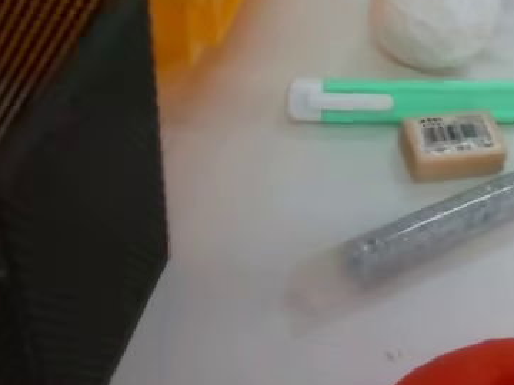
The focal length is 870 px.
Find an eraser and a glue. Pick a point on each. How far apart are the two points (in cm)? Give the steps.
Eraser: at (453, 147), depth ≈ 29.4 cm
Glue: at (480, 210), depth ≈ 27.6 cm
Gap across the image ≈ 2.0 cm
Depth gap = 29.4 − 27.6 = 1.8 cm
Total distance = √(gap across the image² + depth gap²) = √(2.0² + 1.8²) = 2.7 cm
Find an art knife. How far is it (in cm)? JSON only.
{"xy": [464, 99], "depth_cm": 31.5}
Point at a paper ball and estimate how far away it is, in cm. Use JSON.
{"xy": [441, 3], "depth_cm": 31.3}
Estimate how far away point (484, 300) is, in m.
0.264
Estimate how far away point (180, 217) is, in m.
0.279
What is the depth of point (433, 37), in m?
0.317
